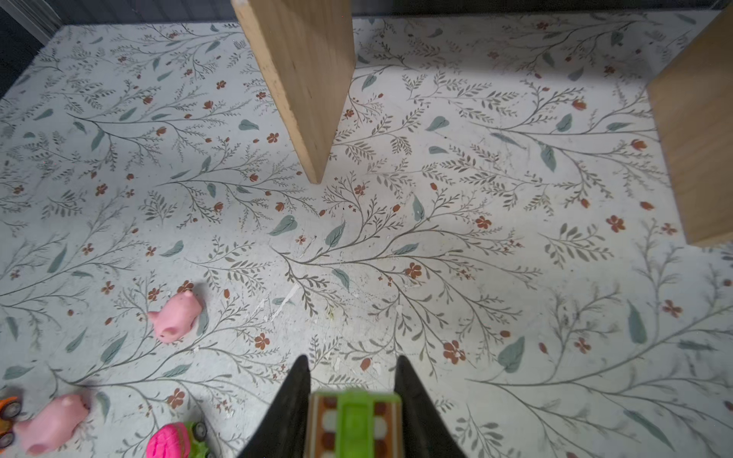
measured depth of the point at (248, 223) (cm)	30.1
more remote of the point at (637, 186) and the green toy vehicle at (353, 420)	point at (637, 186)
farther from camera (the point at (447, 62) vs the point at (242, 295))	point at (447, 62)
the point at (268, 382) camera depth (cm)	23.6
